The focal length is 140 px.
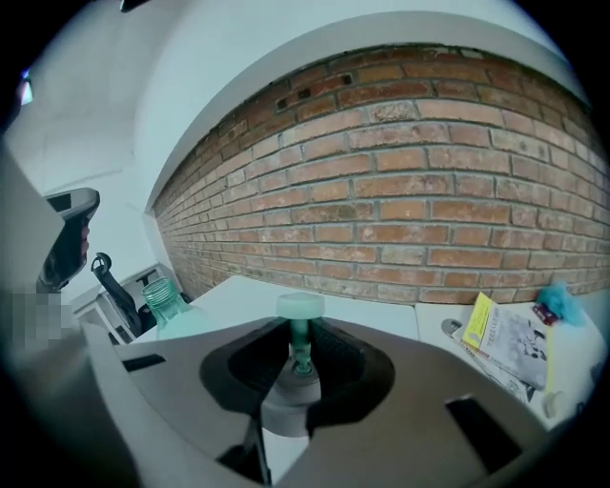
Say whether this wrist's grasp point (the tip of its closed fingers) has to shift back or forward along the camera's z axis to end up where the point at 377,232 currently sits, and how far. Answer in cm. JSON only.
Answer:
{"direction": "forward", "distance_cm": 23.2}

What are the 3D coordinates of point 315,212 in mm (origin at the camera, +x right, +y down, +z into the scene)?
(38, -103, 402)

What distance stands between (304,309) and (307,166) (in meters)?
0.38

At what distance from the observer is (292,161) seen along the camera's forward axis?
37.8 centimetres

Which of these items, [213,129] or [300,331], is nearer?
[300,331]

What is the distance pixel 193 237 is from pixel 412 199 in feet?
3.96

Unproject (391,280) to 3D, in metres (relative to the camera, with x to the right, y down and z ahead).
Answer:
(0.251, 0.092, 0.360)

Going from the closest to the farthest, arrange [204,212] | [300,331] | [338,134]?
[300,331] < [338,134] < [204,212]

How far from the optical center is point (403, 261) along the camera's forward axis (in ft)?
1.07

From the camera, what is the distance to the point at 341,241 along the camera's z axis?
394 millimetres

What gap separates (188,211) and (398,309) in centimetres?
121.4

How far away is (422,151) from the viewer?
0.731ft

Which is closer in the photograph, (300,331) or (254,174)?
(300,331)

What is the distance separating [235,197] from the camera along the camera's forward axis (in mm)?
536

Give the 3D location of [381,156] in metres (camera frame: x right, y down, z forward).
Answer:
(0.184, -0.209, 0.272)

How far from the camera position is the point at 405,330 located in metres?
0.28

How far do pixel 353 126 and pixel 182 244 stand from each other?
146.0 cm

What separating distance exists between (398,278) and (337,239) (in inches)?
8.03

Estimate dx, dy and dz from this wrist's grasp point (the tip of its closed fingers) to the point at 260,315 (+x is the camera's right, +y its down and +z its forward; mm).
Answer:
(-124, 166, 321)

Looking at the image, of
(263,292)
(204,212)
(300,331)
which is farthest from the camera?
(204,212)

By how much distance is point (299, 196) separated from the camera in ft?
1.33

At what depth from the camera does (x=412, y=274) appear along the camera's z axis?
1.069ft

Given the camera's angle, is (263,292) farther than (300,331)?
Yes

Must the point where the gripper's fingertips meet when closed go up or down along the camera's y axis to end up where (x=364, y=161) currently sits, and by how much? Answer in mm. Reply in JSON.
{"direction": "up", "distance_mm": 258}

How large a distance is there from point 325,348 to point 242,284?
2.056 feet

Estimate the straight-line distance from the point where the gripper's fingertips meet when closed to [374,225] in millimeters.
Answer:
318

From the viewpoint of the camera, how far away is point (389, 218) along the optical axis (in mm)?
314
